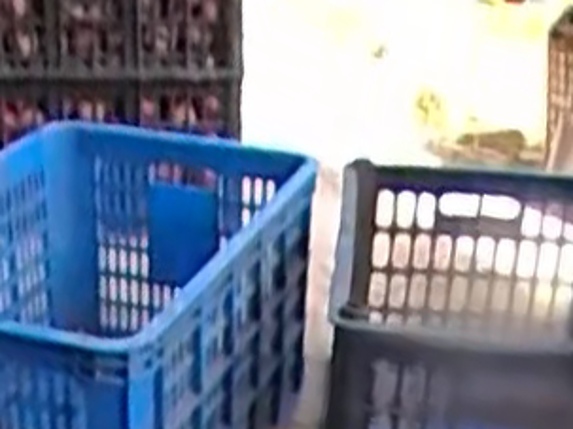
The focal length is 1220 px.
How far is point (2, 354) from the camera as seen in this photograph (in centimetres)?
102.8

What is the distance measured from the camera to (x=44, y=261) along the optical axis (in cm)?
147.9

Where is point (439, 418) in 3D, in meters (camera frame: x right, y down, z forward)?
(0.136, 0.181, 1.087)

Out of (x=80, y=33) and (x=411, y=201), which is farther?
(x=80, y=33)

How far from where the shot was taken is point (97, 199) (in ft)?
4.944

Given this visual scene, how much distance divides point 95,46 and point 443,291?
0.628m

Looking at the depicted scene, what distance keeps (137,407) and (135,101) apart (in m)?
0.900

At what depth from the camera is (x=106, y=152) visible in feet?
4.868

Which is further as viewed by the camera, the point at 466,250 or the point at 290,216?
the point at 466,250

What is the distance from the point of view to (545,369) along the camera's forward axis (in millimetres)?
1182

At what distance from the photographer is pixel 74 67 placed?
1.832 metres

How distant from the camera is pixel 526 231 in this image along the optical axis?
61.36 inches

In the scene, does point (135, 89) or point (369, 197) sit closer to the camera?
point (369, 197)

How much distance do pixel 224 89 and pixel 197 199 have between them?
1.074 feet

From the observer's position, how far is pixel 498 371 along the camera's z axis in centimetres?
123.1

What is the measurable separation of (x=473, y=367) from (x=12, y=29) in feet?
3.001

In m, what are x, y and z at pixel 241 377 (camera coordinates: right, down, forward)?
(-0.047, 0.170, 1.265)

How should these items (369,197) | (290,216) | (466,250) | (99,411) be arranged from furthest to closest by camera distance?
(466,250) → (369,197) → (290,216) → (99,411)

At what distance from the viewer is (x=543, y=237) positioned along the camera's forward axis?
1549 mm

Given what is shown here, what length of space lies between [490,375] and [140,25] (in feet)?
2.620

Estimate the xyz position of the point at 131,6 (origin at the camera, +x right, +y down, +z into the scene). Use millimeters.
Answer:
(-223, -299, 1744)

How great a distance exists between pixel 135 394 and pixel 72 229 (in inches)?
21.12

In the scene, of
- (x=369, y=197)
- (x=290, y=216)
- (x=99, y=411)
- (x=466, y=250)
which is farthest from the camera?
(x=466, y=250)
